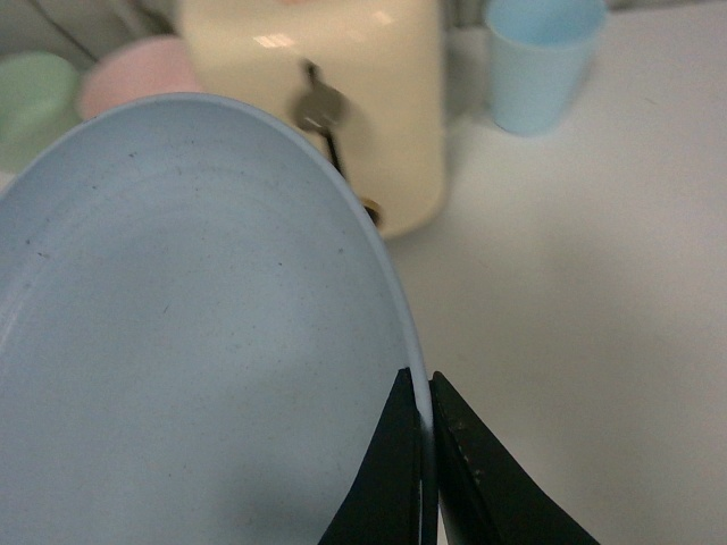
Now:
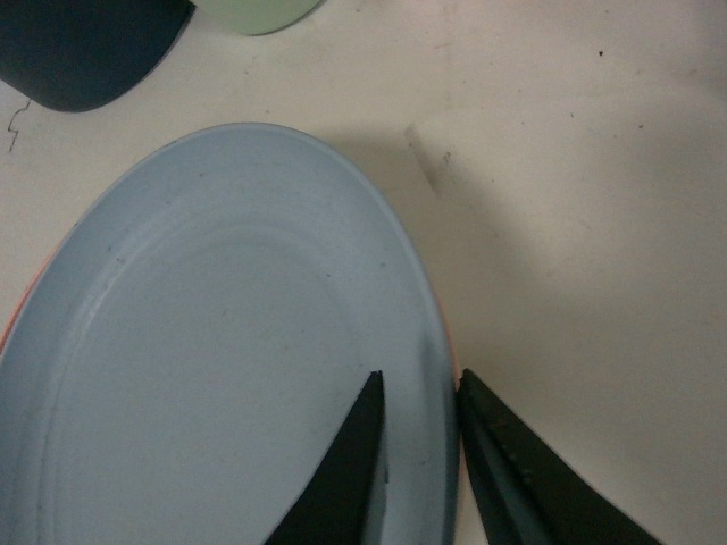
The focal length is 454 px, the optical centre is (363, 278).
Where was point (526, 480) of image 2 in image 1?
on the gripper
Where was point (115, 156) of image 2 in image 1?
out of view
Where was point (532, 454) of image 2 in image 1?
on the gripper
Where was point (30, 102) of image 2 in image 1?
out of view
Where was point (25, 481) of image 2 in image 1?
out of view
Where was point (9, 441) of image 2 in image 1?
out of view
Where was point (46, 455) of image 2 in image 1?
out of view
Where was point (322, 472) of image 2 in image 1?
on the gripper
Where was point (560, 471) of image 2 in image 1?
on the gripper
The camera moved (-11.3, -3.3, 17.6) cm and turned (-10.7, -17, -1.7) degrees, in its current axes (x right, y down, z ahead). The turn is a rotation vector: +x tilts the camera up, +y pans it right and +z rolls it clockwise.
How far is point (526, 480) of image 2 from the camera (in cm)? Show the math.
In image 1: it moves with the camera, so can't triangulate
Depth by eye ≈ 6.7 cm
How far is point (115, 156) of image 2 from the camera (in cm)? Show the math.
In image 1: out of view, so can't triangulate
Depth by eye ≈ 28.9 cm
